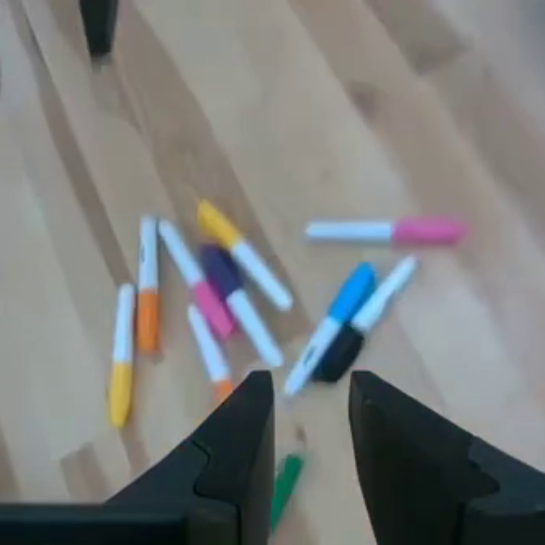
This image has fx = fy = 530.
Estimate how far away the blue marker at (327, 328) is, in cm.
30.2
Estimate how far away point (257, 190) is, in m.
0.34
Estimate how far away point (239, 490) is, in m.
0.06
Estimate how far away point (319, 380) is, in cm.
30.3
